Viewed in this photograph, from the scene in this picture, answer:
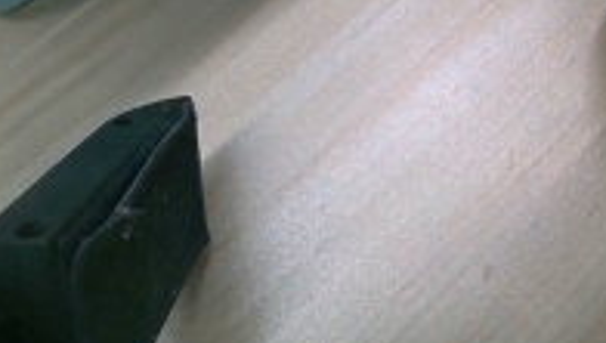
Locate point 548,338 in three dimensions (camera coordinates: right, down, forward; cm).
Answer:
(3.6, 2.5, 9.8)

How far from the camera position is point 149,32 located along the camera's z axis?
120mm

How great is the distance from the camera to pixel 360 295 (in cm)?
10.3

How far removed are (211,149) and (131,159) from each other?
36mm

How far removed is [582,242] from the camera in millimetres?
101

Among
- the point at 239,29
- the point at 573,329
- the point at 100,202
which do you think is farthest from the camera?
the point at 239,29

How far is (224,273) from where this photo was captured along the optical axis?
107 mm

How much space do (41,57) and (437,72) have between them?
68 mm

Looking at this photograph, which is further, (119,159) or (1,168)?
(1,168)

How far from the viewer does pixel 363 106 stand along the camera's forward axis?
11.2 cm

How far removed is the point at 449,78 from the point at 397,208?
0.95 inches

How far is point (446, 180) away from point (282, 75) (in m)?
0.033

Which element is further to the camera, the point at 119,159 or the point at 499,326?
the point at 499,326

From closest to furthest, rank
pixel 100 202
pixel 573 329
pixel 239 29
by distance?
1. pixel 100 202
2. pixel 573 329
3. pixel 239 29

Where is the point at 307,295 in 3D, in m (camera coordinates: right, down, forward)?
(0.001, 0.018, 0.104)

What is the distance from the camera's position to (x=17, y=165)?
0.115m

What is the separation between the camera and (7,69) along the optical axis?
0.395ft

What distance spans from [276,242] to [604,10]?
0.228 ft

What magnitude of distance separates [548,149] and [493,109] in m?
0.011

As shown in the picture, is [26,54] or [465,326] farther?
[26,54]

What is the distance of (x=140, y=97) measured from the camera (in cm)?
11.7

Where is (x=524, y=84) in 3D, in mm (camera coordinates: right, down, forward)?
(37, -15, 109)

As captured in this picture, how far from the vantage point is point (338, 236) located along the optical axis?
0.349 feet
